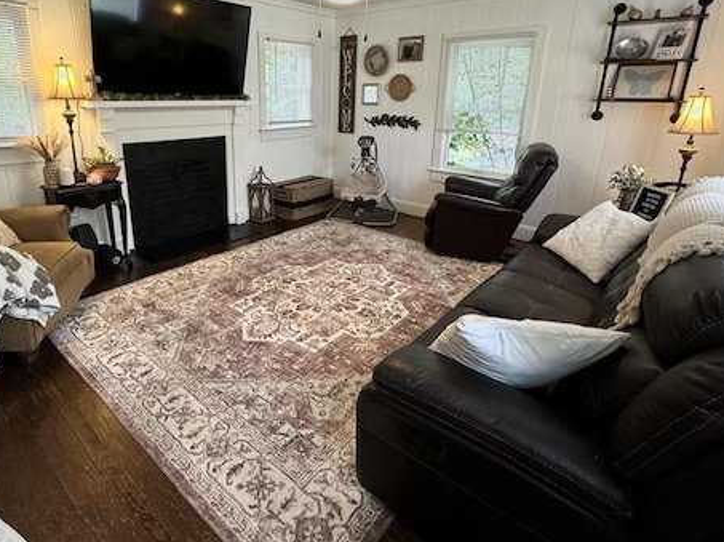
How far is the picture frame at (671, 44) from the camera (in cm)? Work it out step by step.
Opposite edges: (651, 57), (691, 24)
Actual span ~ 40.8 cm
Apparent span = sqrt((691 - 651)**2 + (57 - 24)**2) = 52 px
Focal length ~ 420 px
Distance from the camera = focal length * actual span / apparent span = 420 * 40.8 / 52 = 329.5 cm
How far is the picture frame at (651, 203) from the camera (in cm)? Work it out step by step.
Opposite edges: (662, 187), (645, 219)
Actual span ~ 24.9 cm
Apparent span = sqrt((662 - 645)**2 + (219 - 187)**2) = 36 px
Distance from the camera = focal length * actual span / apparent span = 420 * 24.9 / 36 = 290.5 cm
